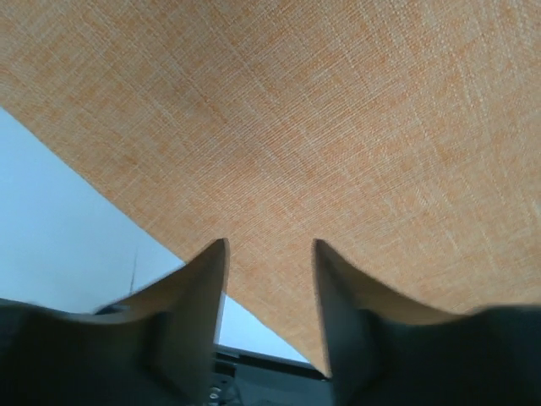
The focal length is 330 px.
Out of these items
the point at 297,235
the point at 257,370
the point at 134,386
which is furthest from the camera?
the point at 257,370

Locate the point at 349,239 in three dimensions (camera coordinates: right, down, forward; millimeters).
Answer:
(57, 21, 232)

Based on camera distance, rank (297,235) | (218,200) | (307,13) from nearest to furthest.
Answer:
(307,13), (218,200), (297,235)

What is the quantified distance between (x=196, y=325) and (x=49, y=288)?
256mm

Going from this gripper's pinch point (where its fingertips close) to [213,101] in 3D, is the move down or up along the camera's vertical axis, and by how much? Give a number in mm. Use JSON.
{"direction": "up", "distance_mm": 74}

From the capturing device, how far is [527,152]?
0.615 ft

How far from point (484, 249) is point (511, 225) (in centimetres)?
2.4

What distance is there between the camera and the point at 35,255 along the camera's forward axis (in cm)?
26.2

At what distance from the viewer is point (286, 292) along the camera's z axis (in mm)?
260

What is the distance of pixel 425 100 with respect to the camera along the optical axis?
0.172 meters

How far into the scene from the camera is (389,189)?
0.206 metres

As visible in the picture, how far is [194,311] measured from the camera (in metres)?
0.092

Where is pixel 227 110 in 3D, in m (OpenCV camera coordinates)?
(-0.021, -0.053, 0.178)

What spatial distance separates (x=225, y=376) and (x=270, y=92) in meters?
0.314

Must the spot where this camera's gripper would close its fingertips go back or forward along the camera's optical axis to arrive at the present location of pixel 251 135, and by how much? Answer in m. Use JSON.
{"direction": "forward", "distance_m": 0.037}

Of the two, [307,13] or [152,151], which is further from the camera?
[152,151]

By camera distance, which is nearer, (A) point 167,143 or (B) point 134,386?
(B) point 134,386

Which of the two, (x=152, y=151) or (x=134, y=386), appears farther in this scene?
(x=152, y=151)

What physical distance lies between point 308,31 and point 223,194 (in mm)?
102

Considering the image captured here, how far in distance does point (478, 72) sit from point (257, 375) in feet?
1.118

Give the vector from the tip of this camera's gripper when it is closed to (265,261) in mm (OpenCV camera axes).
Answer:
(0, 21, 92)

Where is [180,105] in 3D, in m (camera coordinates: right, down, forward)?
(-0.046, -0.055, 0.176)

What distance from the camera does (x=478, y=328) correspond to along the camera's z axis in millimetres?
36

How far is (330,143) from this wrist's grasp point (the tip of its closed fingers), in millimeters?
77

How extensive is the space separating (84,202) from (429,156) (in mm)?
223

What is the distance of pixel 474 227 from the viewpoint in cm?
22.3

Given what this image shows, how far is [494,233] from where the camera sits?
0.738 feet
